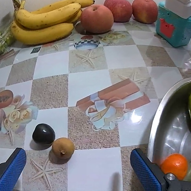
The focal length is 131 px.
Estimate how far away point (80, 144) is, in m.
0.163
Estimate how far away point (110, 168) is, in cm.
14.3
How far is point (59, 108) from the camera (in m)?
0.189
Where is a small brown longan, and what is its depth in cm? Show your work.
Position in the image: (62, 148)
Opposite edges: (55, 140), (71, 156)
Apparent size = sqrt((71 - 55)^2 + (156 - 140)^2) = 23 px
True size ≈ 2.6 cm
Distance from the camera = focal length * true size / apparent size = 131 * 2.6 / 23 = 14.8 cm
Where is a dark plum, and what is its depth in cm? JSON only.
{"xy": [43, 133], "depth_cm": 15.6}
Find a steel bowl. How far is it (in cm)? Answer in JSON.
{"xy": [165, 123], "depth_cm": 13.8}
